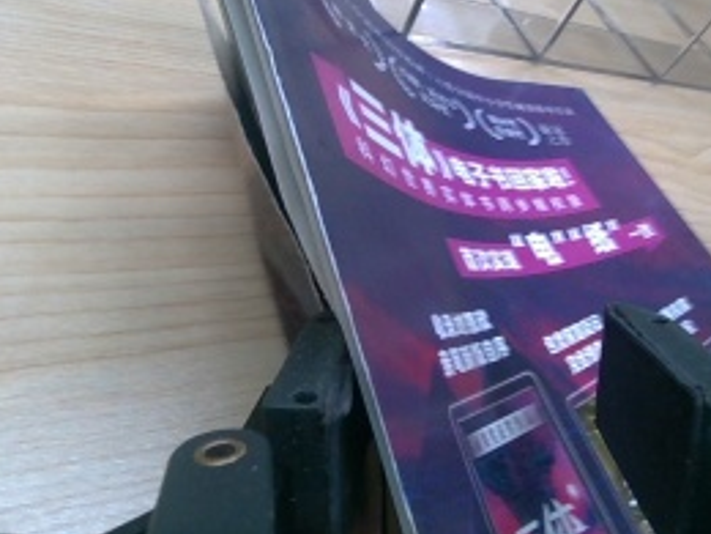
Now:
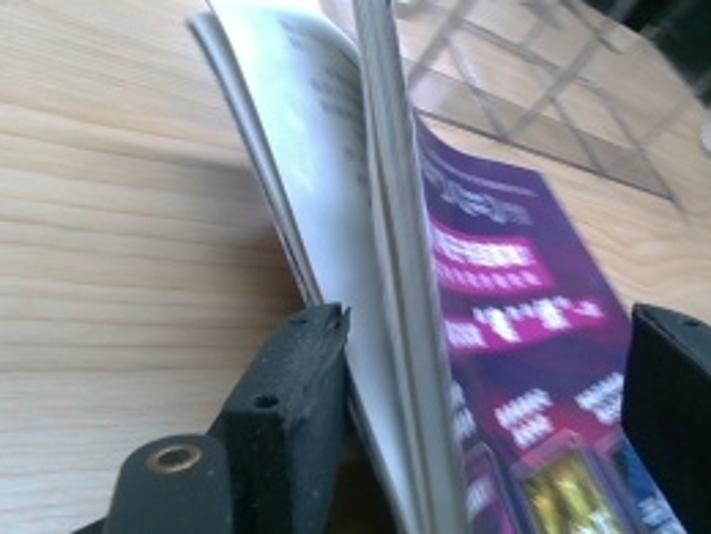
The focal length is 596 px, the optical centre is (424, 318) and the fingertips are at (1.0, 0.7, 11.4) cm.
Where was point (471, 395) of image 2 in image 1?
[510, 323]
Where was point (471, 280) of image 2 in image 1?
[505, 206]
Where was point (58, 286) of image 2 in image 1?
[63, 279]
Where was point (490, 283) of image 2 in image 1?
[528, 207]
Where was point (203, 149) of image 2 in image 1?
[204, 121]
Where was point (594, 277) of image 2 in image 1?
[651, 195]
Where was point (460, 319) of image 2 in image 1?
[494, 245]
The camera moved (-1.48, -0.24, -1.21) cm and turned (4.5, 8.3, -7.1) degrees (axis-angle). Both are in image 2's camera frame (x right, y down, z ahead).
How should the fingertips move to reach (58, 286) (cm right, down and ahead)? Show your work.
Match in image 1: (63, 279)
Lens distortion: small
Corrected for the turn = (63, 279) rotated by (-4.5, -8.3, 7.1) degrees = (-59, 270)
Disparity in x = -59 − 58 = -117 px
Pixels from centre = -59 − 424 = -483 px
Depth = (focal length × move right − pixels from centre × move ahead) ÷ disparity = (596 × (-1.48) − (-483) × (-1.21)) ÷ (-117) = (-882.08 − 584.43) ÷ (-117) = -1466.51 ÷ (-117) = 12.5 cm
Right of the camera = (x − centre x) × depth ÷ focal length = (58 − 424) × 12.5 ÷ 596 = -7.7 cm
Down from the camera = (y − centre y) × depth ÷ focal length = (286 − 318) × 12.5 ÷ 596 = -0.7 cm
Offset = (right, down, depth) − fingertips = (-7.7, -0.7, 12.5) − (1.0, 0.7, 11.4) = (-8.7, -1.4, 1.1) cm
Is that point where the fingertips would close? no
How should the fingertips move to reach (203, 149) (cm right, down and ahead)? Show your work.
Match in image 1: (204, 121)
Lens distortion: small
Corrected for the turn = (204, 121) rotated by (-4.5, -8.3, 7.1) degrees = (132, 129)
Disparity in x = 132 − 203 = -71 px
Pixels from centre = 132 − 424 = -292 px
Depth = (focal length × move right − pixels from centre × move ahead) ÷ disparity = (596 × (-1.48) − (-292) × (-1.21)) ÷ (-71) = (-882.08 − 353.32) ÷ (-71) = -1235.4 ÷ (-71) = 17.4 cm
Right of the camera = (x − centre x) × depth ÷ focal length = (203 − 424) × 17.4 ÷ 596 = -6.5 cm
Down from the camera = (y − centre y) × depth ÷ focal length = (149 − 318) × 17.4 ÷ 596 = -4.9 cm
Offset = (right, down, depth) − fingertips = (-6.5, -4.9, 17.4) − (1.0, 0.7, 11.4) = (-7.5, -5.6, 6.0) cm
Is that point where the fingertips would close? no
